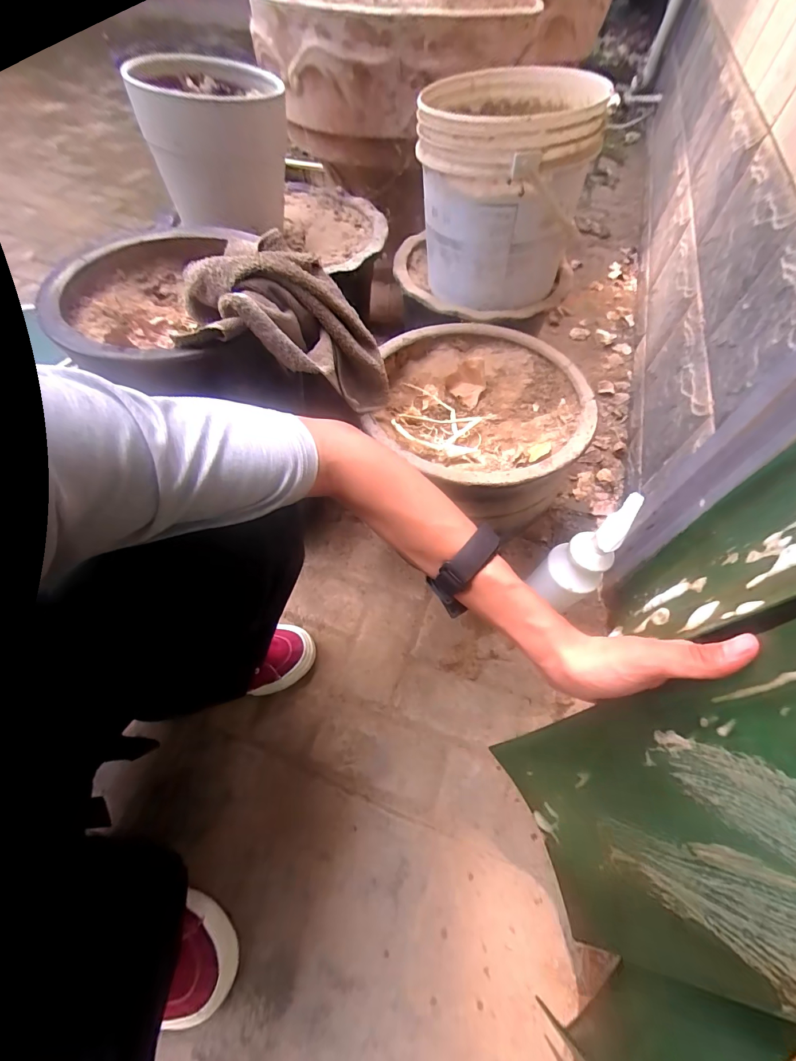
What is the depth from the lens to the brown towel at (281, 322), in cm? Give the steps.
Edges: (184, 288), (384, 364)
Real size across the line of sight: about 25.1 cm
Size in the image = sqrt((384 - 184)^2 + (364 - 288)^2) = 214 px
Focal length: about 400 px
Distance = focal length * real size / size in the image = 400 * 25.1 / 214 = 46.9 cm
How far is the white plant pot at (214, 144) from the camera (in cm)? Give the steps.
Edges: (196, 54), (196, 228)
Real size across the line of sight: about 25.0 cm
Size in the image = 228 - 54 = 174 px
Distance = focal length * real size / size in the image = 400 * 25.0 / 174 = 57.5 cm
